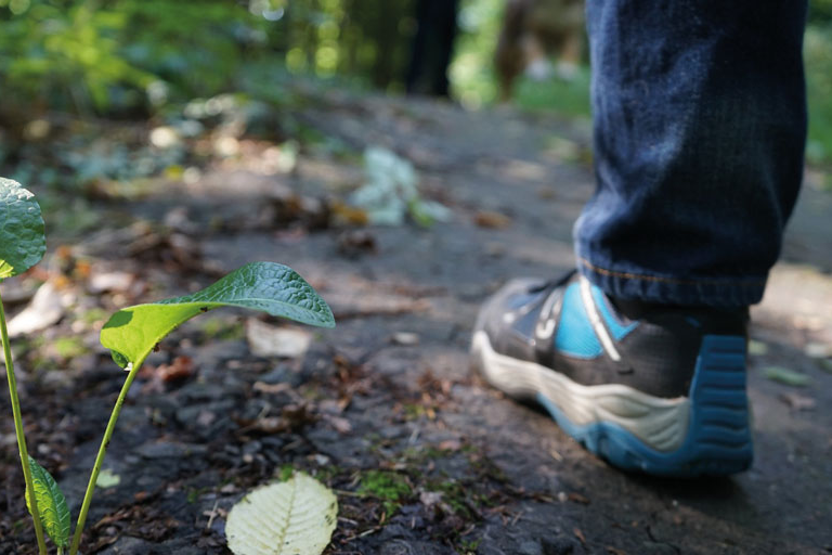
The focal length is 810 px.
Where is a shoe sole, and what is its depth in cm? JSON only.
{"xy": [640, 414], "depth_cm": 59.2}
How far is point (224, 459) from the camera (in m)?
0.587
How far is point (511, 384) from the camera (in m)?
0.699
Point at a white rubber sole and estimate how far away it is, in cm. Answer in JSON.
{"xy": [588, 399], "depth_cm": 62.5}
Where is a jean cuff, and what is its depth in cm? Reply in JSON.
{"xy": [675, 287], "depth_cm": 57.7}
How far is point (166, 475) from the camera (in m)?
0.573
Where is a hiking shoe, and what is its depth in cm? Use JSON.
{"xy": [623, 374], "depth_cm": 60.6}
